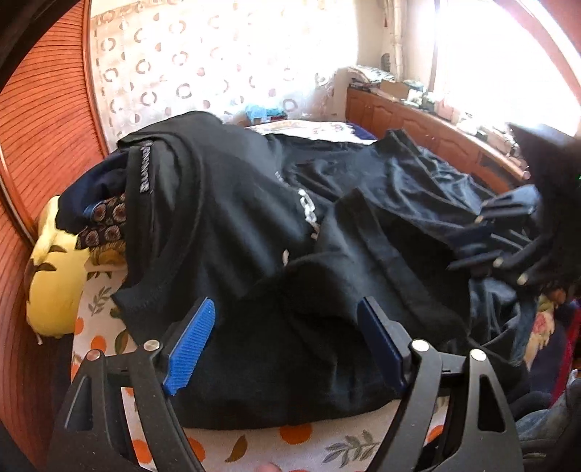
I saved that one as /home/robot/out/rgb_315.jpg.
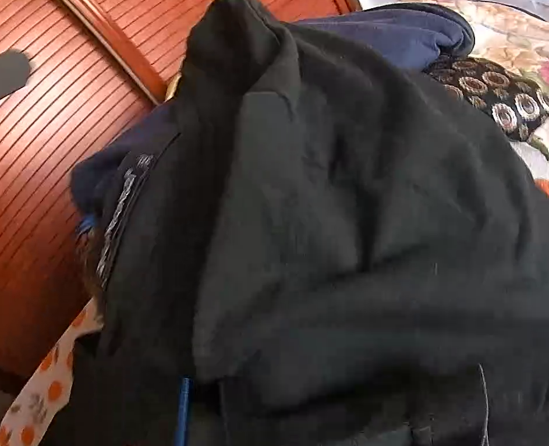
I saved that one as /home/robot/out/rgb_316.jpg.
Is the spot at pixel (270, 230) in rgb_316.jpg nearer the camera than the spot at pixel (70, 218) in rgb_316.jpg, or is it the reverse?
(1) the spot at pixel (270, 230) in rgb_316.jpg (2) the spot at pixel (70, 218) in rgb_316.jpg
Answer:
(1)
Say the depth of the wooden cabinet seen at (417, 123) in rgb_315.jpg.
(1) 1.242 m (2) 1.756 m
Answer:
(1)
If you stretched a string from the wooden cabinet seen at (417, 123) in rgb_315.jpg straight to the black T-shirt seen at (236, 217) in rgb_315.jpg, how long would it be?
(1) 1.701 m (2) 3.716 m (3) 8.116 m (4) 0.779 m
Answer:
(1)
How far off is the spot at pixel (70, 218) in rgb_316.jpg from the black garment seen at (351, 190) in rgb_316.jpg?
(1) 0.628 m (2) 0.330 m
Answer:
(1)
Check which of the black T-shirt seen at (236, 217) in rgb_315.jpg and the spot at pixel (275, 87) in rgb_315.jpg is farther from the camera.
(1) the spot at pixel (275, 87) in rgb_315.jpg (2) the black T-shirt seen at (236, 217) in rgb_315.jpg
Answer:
(1)
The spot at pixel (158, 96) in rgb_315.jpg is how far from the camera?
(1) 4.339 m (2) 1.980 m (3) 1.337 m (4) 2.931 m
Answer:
(3)
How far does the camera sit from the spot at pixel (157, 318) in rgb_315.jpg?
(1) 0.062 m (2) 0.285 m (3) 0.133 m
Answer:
(3)
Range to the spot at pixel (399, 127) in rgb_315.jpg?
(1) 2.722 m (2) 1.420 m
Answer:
(2)
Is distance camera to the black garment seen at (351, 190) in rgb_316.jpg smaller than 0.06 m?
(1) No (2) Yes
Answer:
(1)
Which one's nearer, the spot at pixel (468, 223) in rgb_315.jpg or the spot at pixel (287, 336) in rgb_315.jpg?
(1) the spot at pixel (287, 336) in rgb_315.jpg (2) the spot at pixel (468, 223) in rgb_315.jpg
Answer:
(1)
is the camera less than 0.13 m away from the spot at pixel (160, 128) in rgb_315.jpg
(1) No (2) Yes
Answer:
(1)
